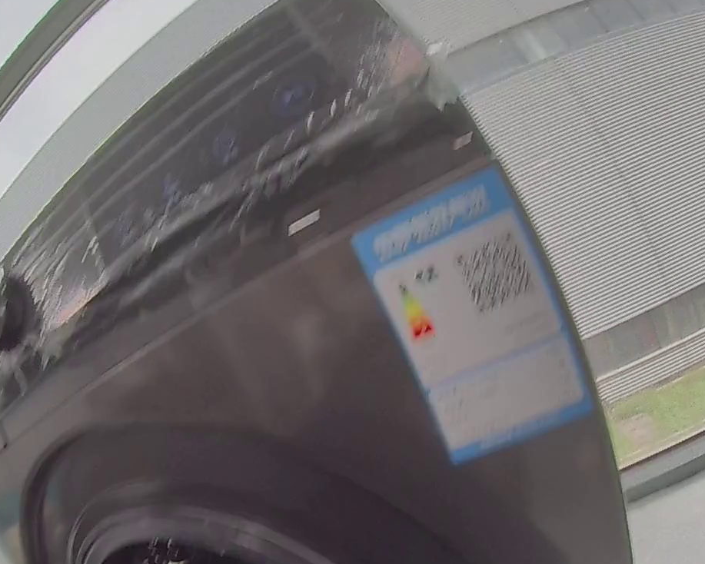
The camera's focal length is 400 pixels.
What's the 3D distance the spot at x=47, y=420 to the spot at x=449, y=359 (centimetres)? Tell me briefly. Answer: Going straight from the spot at x=47, y=420 to the spot at x=449, y=359 covers 25.8 cm.
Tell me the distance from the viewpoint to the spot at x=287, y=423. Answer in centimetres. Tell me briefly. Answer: From where the picture was taken, the spot at x=287, y=423 is about 18.1 cm away.
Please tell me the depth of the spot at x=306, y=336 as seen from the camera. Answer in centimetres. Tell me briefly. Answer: The spot at x=306, y=336 appears at a camera distance of 17.7 cm.
